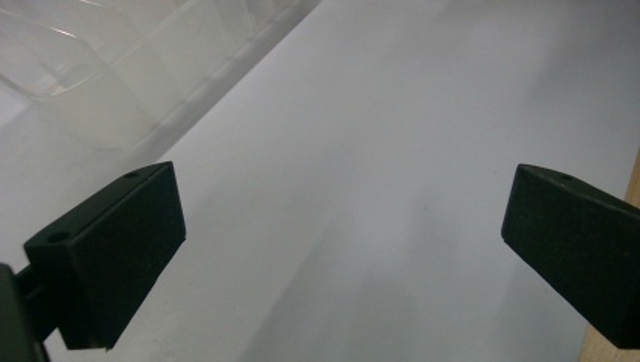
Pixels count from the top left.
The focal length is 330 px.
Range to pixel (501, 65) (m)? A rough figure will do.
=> 0.20
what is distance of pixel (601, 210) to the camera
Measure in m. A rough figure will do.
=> 0.06
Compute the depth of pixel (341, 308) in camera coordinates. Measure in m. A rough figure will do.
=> 0.13
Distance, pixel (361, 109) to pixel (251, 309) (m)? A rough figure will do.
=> 0.12
